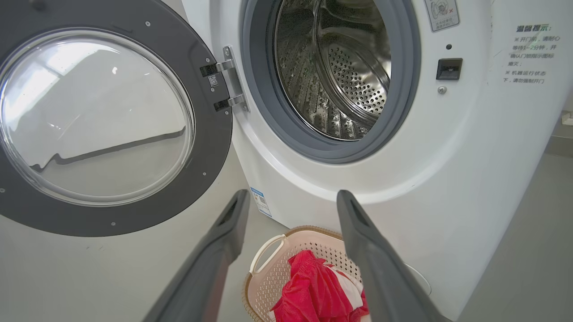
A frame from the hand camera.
Query: Between pixel 342,24 and pixel 121,230, how far is it? (Unit: inches)
Result: 28.2 inches
Query: Is pixel 121,230 nearer the camera than pixel 342,24, or is it the reverse?
Result: Pixel 121,230
Query: For this image, determine the depth of pixel 460,117. (Unit: inches)
Result: 9.8 inches
Query: Please estimate how far pixel 474,147 lies from pixel 44,175. (Unit: inches)
Result: 24.1 inches
Query: Check whether the distance from the camera to pixel 50,215 exceeds 30 inches.
Result: No
